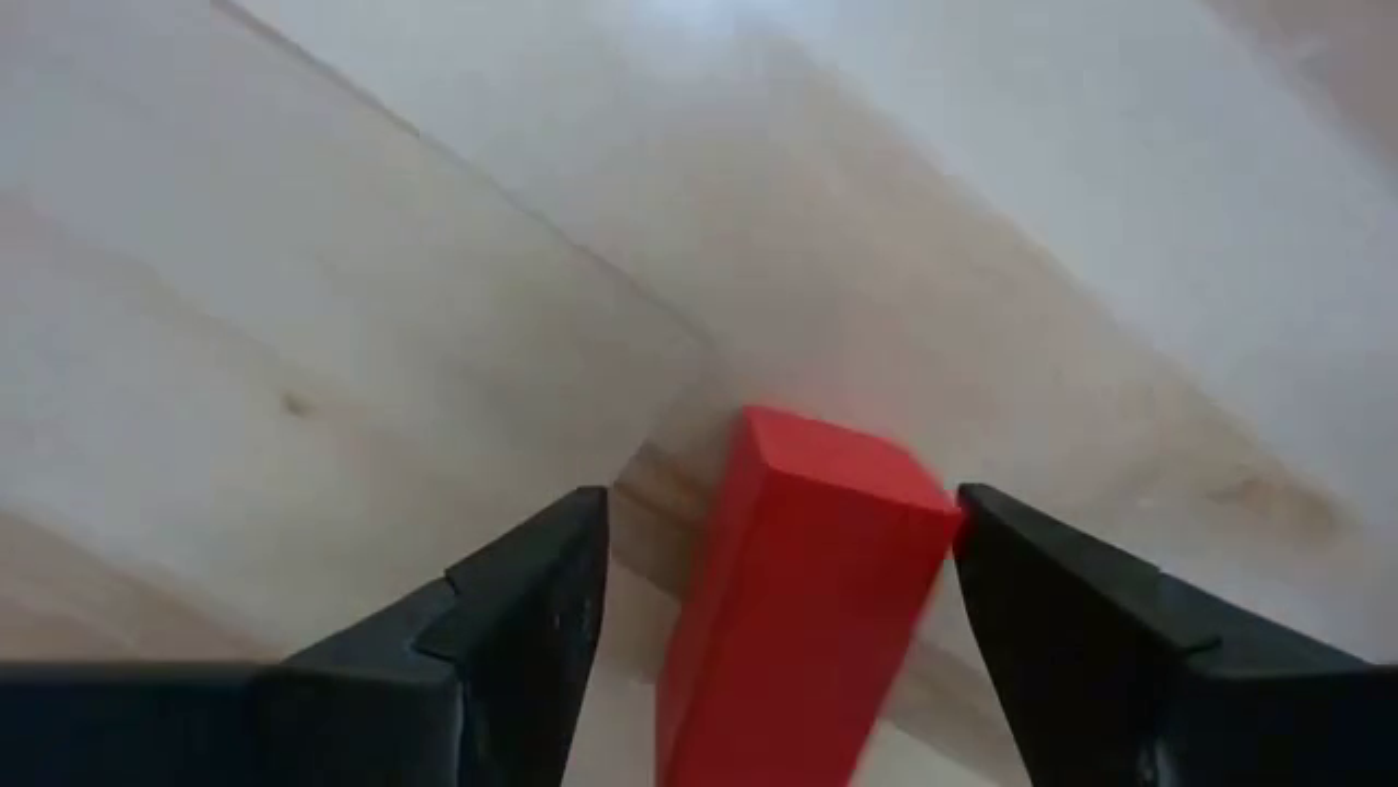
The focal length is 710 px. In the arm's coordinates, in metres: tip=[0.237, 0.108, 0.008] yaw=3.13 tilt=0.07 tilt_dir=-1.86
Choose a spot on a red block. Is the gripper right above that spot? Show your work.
Red block: pixel (798, 580)
Where the gripper would land: (783, 521)
Offset right in the picture ≈ 0.001 m
Offset up in the picture ≈ -0.003 m
Picture right, in the arm's axes = (cos(yaw), sin(yaw)) = (cos(3.13), sin(3.13)) = (-1.000, 0.012)
Picture up, in the arm's axes = (-sin(yaw), cos(yaw)) = (-0.012, -1.000)
Move = offset right × picture right + offset up × picture up = 0.001 × (-1.000, 0.012) + (-0.003) × (-0.012, -1.000) = (-0.001, 0.003) m
Target = tip + move = (0.237, 0.108) + (-0.001, 0.003) = (0.236, 0.111) m
Distance to move = √((-0.001)² + 0.003²) = 0.003 m
Lined up (within 0.02 m)? 0.003 < 0.02, so yes
